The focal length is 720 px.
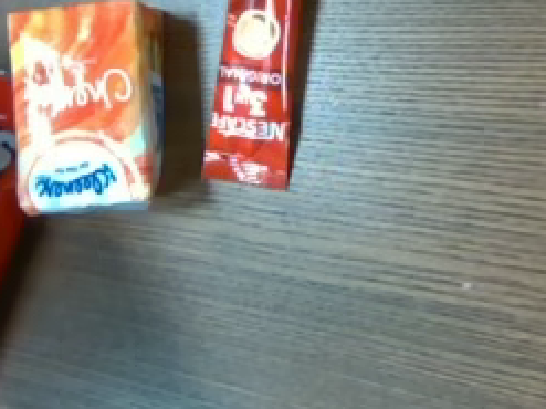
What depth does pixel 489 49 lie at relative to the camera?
0.21 meters

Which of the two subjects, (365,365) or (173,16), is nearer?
(365,365)

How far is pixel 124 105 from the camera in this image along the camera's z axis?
0.828ft

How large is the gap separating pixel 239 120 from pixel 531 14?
10.4cm

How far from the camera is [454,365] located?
0.746 ft

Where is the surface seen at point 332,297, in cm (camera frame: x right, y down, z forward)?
(2.1, 3.2, 24.8)

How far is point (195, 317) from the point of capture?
0.28 meters

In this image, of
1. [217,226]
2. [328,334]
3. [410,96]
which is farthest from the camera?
[217,226]

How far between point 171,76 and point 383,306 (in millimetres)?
118

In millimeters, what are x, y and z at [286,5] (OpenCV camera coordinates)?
(5, -67, 239)

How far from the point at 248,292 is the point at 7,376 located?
13.5 cm

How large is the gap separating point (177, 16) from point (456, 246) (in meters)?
0.14

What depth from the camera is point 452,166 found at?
223 millimetres

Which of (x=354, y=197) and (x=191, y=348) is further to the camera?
(x=191, y=348)

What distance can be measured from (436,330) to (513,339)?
2.5 centimetres

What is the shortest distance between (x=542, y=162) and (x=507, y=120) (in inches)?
0.65

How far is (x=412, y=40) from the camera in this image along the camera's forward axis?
0.742 ft

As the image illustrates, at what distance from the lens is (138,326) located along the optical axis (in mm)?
293

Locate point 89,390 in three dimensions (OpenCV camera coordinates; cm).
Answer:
(-7.5, 7.6, 30.8)

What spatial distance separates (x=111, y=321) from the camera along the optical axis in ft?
0.98

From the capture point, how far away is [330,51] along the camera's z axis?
24.1 cm

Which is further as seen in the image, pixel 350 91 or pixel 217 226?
pixel 217 226

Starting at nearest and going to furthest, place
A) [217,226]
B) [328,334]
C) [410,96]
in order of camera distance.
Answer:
[410,96] → [328,334] → [217,226]
